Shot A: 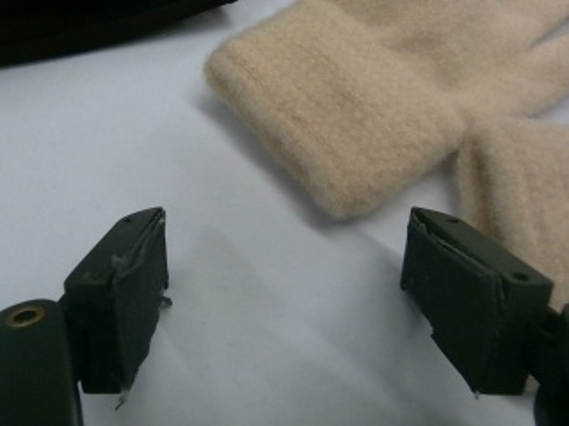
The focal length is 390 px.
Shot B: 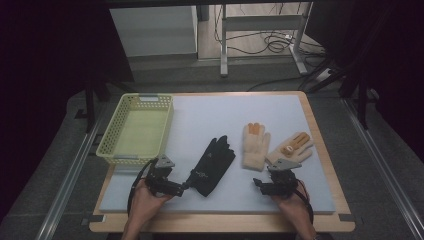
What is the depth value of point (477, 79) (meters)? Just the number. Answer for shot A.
0.136
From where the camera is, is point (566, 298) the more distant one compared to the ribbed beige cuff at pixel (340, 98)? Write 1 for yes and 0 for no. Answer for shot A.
0
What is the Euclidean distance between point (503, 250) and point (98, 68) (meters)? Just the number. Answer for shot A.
0.147
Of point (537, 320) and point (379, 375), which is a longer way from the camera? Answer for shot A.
point (379, 375)
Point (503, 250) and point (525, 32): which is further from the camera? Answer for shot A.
point (525, 32)
